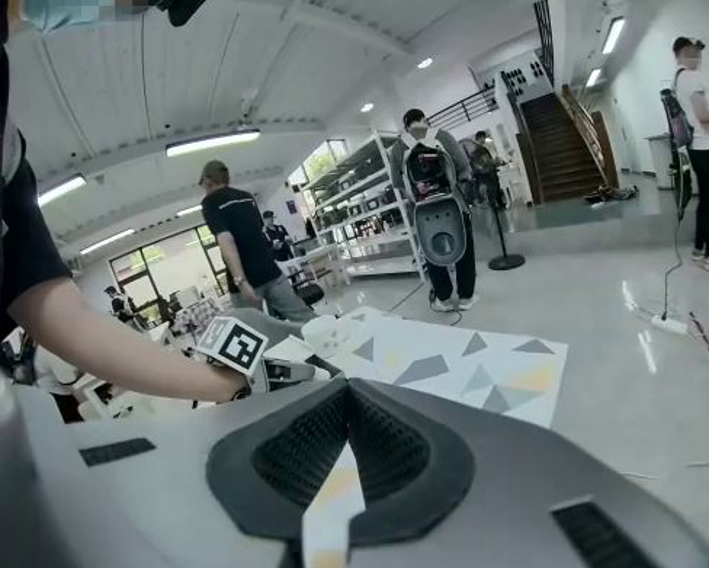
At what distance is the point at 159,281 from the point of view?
12.499ft

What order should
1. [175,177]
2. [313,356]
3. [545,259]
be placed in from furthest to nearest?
[175,177] → [545,259] → [313,356]

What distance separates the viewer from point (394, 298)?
2550 millimetres

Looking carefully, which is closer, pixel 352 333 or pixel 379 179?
pixel 352 333

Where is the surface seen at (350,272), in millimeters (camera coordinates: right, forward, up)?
(-64, 3877, 205)

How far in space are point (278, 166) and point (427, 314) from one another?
15.363ft

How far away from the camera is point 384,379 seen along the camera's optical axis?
43.6 centimetres

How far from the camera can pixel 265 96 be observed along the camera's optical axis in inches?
83.76

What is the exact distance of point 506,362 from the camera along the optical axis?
34.4cm

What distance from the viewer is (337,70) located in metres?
2.09

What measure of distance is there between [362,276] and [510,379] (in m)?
3.61

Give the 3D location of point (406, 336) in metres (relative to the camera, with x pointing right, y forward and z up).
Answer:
(0.133, 0.554, -0.135)

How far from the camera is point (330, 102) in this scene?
9.267 ft

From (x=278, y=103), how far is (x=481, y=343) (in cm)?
352.6

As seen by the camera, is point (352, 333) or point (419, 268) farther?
point (419, 268)

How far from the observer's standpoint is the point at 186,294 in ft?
9.19

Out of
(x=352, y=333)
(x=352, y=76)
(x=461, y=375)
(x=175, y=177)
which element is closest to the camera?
(x=461, y=375)

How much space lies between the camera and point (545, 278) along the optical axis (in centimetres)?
169.4

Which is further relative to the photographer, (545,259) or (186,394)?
(545,259)

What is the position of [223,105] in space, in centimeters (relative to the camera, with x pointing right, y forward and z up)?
(-158.4, 192.6, 214.6)

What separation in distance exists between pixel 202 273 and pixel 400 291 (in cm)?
427.1

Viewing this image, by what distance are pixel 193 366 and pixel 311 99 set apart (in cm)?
367.4

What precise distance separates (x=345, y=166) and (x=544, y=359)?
135.77 inches
